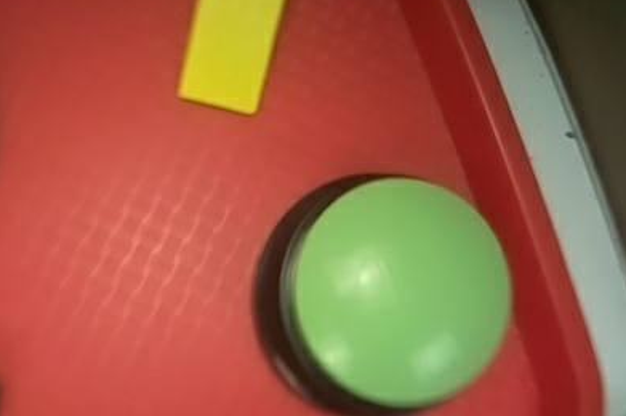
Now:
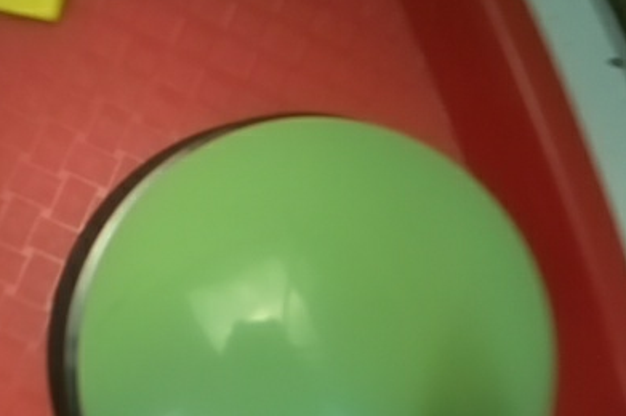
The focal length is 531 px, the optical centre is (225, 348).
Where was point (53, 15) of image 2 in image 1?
[253, 110]
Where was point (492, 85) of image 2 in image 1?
[489, 157]
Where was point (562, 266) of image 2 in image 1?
[526, 255]
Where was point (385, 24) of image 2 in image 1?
[430, 119]
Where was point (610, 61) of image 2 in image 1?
[567, 134]
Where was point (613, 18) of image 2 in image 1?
[571, 106]
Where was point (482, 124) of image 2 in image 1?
[483, 177]
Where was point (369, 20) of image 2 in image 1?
[421, 116]
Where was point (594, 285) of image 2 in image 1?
[542, 265]
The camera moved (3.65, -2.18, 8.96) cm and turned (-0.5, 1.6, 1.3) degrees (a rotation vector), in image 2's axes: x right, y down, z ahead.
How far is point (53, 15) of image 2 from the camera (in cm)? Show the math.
Match in image 1: (253, 110)
Lens distortion: too large to triangulate
Estimated depth ~ 10.0 cm
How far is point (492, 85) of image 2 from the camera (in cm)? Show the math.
Match in image 1: (489, 157)
Lens distortion: too large to triangulate
Estimated depth ~ 10.0 cm
